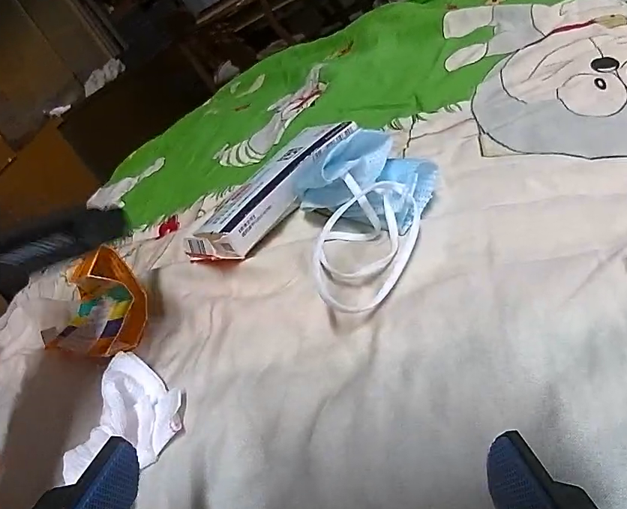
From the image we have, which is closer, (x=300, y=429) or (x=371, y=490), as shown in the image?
(x=371, y=490)

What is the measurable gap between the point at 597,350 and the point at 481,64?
0.25 metres

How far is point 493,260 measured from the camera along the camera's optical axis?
15.4 centimetres

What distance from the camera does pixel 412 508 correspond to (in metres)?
0.10

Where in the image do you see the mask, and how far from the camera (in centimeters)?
(373, 187), 18.2 centimeters

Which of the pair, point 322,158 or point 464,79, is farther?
point 464,79

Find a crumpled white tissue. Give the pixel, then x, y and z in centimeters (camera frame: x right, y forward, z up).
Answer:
(137, 408), at (-7.5, 17.8, -6.3)

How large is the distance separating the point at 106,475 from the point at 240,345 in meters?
0.10

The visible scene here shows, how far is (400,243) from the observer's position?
183 millimetres

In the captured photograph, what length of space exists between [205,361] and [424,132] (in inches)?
6.74

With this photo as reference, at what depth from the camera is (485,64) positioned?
0.966ft

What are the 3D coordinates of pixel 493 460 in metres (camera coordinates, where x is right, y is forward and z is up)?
(0.043, 0.097, -0.048)

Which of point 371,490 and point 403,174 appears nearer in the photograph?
point 371,490

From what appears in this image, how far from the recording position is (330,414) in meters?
0.14

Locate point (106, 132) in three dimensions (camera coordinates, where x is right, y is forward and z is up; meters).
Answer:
(-0.523, 1.074, 0.325)

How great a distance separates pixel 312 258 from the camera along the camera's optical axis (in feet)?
0.68

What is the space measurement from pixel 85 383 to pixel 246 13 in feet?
6.10

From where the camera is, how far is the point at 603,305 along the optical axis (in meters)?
0.12

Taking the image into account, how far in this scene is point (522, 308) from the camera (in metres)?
0.13
